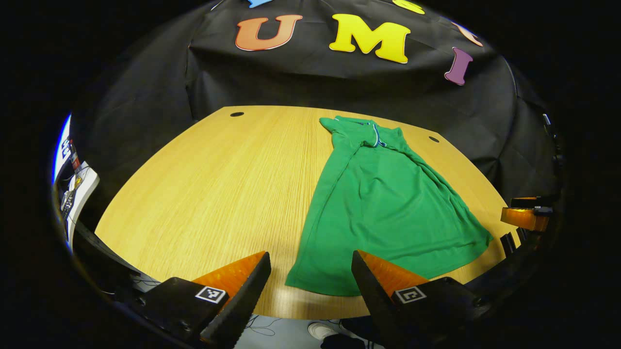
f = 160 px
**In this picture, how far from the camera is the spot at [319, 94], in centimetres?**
Depth: 59 centimetres.

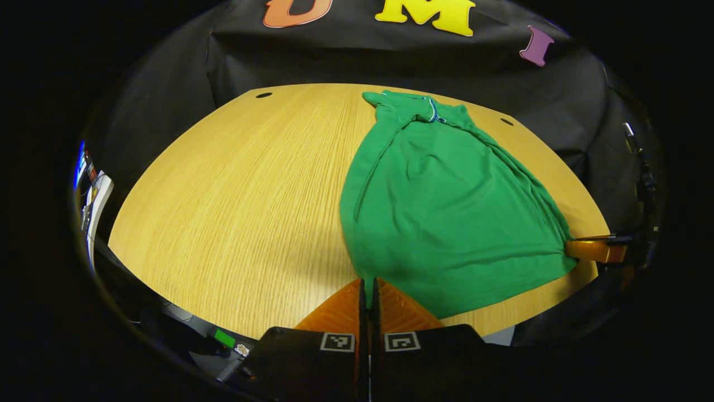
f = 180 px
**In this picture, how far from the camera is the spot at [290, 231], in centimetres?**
Depth: 15 centimetres.

